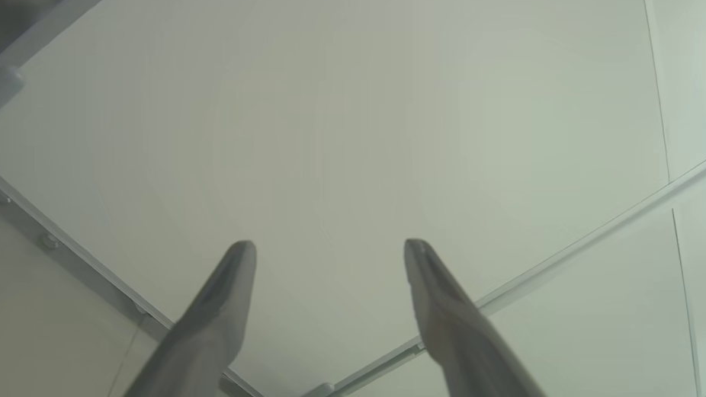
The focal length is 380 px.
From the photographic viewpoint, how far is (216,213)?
0.708 metres

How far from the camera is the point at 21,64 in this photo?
20.92 inches

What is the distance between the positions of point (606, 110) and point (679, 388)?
43.33 inches

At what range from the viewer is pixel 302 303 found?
2.780 feet

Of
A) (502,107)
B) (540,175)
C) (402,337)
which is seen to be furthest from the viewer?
(402,337)

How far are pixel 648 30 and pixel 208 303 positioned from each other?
0.916 m

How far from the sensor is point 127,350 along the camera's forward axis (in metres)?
0.726

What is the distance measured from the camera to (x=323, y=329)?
89.6 centimetres

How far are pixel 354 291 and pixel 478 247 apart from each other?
0.986ft

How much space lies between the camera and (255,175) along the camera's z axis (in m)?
0.689

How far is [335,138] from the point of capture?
0.688 metres

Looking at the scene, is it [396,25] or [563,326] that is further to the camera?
[563,326]

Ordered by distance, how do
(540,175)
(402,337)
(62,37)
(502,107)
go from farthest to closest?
(402,337), (540,175), (502,107), (62,37)

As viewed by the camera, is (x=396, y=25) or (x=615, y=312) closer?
(x=396, y=25)

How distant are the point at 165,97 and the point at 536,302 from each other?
945 millimetres

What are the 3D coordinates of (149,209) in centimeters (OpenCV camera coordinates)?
(-37.7, 2.1, 67.7)

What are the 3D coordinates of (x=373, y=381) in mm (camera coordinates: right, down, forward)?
(55, 496, 1012)

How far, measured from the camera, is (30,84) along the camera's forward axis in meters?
0.546

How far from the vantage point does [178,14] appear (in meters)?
0.549

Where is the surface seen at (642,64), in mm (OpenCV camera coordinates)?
(559, -260, 734)

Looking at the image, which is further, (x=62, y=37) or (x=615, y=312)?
(x=615, y=312)

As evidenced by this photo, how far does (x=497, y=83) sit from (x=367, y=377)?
785 millimetres

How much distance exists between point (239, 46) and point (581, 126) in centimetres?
67.5
